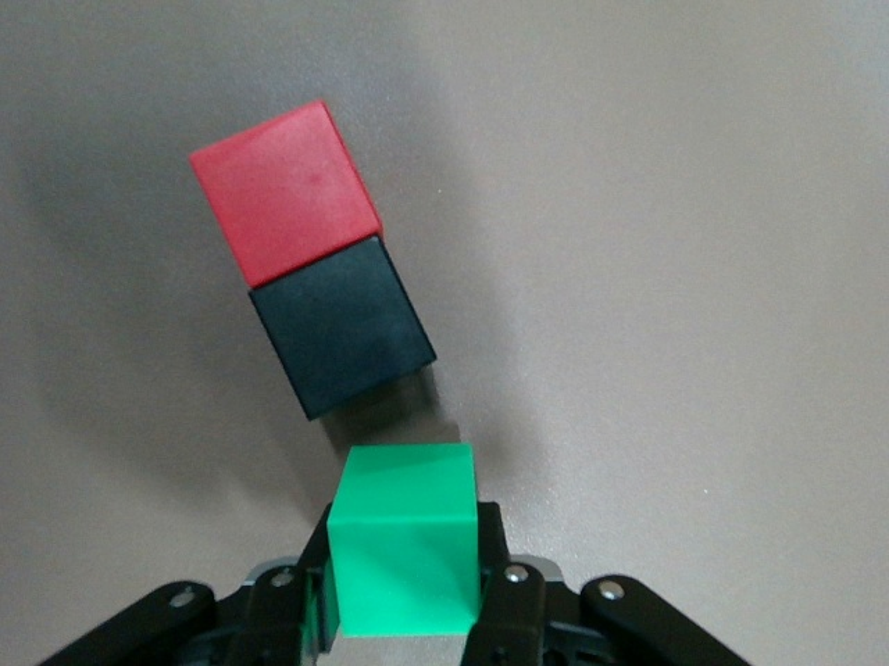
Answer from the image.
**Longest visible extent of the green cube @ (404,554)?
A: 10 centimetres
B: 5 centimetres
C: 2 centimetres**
B

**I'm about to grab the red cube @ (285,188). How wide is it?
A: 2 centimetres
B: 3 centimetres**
B

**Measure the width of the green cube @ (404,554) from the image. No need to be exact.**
3 centimetres

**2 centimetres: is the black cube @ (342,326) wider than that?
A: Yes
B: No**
A

